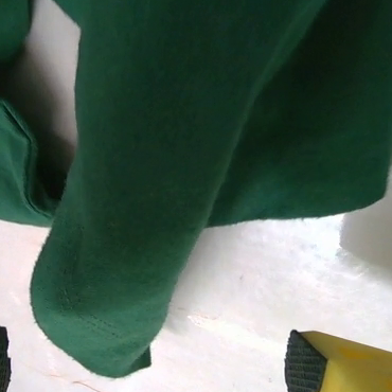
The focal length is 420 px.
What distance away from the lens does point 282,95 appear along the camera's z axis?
9.4 centimetres

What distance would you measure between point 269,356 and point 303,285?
0.033m

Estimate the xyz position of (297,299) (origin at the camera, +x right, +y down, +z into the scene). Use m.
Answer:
(0.028, 0.030, 0.123)

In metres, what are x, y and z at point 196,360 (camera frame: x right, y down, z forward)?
(0.000, 0.062, 0.157)

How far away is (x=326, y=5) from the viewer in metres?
0.082

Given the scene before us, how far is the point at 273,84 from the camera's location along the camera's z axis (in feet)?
0.307

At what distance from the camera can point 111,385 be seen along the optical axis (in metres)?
0.197

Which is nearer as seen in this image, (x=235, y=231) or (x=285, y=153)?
(x=285, y=153)

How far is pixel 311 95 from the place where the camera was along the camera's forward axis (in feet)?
0.299

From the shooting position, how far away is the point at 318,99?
0.091 meters

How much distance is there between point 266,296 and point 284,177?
44 millimetres

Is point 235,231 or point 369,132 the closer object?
point 369,132

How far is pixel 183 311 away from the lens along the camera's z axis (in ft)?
0.487

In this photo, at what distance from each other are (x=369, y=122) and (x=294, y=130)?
15mm

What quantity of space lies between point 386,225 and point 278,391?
0.073m

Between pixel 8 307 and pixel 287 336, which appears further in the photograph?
pixel 8 307

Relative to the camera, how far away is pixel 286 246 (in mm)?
117

